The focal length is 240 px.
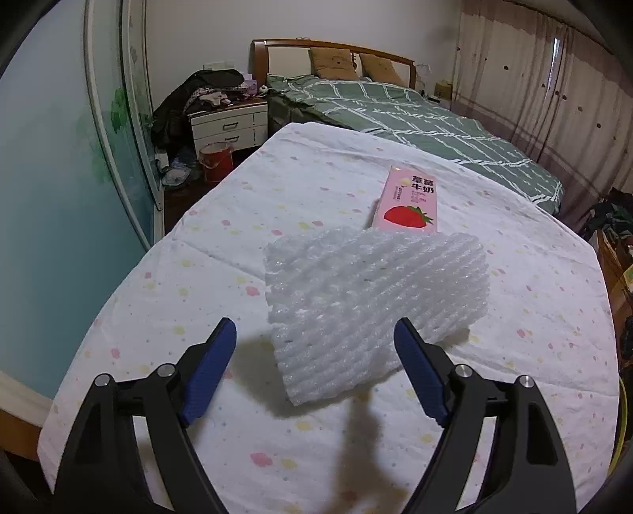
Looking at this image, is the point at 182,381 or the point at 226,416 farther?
the point at 226,416

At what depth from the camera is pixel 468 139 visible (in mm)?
1188

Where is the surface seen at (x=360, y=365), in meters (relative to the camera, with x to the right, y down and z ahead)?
(0.023, 0.052, 0.109)

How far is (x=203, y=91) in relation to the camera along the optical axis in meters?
1.25

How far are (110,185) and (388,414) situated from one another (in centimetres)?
82.8

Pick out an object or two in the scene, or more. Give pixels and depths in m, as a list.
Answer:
- white dotted cloth-covered table (166, 285): 0.159 m
- pink carton (410, 202): 0.184 m

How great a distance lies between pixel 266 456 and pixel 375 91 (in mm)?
2261

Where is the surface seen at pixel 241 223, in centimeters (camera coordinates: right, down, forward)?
(-6.5, -3.1, 21.0)

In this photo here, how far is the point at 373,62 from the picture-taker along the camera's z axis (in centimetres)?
178.8

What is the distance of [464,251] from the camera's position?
0.13m

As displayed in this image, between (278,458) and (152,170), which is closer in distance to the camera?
(278,458)

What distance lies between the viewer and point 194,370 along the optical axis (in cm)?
7.1

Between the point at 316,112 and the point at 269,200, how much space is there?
3.936ft

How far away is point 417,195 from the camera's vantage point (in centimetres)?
19.2

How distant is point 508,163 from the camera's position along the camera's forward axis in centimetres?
104.6

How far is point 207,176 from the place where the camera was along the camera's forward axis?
4.984 ft

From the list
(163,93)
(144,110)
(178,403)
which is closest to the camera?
(178,403)

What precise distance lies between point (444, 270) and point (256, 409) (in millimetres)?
130
